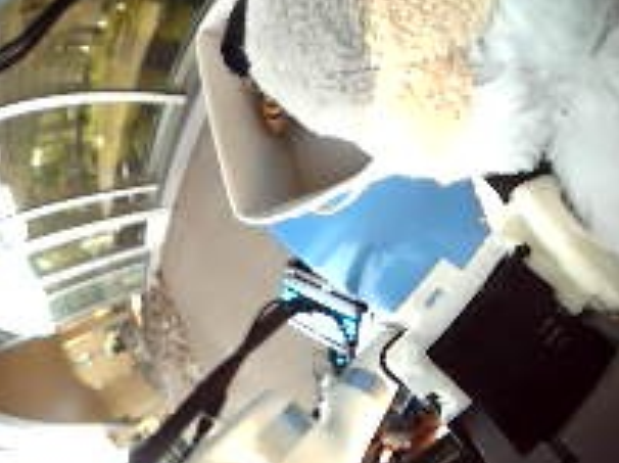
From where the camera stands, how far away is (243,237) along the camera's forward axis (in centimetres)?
189.7

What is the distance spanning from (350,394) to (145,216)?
2.96 metres

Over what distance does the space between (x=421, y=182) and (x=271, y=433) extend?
16.18 inches

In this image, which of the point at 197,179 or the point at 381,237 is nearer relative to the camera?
the point at 381,237

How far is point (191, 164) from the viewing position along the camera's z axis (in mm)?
2186

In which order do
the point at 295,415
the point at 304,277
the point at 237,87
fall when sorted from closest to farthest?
the point at 295,415 < the point at 237,87 < the point at 304,277

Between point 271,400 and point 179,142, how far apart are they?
7.278 ft

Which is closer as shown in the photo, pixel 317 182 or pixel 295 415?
pixel 295 415

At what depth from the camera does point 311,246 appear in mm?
455

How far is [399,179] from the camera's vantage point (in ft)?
1.05

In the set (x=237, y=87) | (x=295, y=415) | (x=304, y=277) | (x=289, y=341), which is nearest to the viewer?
(x=295, y=415)

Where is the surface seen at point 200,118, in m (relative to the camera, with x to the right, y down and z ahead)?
(-0.947, -0.965, 1.803)

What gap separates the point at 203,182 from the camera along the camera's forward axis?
210.5cm

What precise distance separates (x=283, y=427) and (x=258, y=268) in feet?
5.39

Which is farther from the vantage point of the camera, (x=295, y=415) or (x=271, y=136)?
(x=271, y=136)

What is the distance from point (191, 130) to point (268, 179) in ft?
6.47

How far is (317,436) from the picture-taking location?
0.25 metres

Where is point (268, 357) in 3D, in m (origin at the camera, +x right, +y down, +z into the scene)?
(-0.440, 1.266, 2.181)

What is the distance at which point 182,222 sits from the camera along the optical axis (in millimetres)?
2605

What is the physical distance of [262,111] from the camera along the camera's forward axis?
0.37m

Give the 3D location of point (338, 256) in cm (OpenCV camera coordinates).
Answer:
(5.2, 4.5, 41.9)

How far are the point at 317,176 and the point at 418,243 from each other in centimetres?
19.7

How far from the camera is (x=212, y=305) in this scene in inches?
102.59
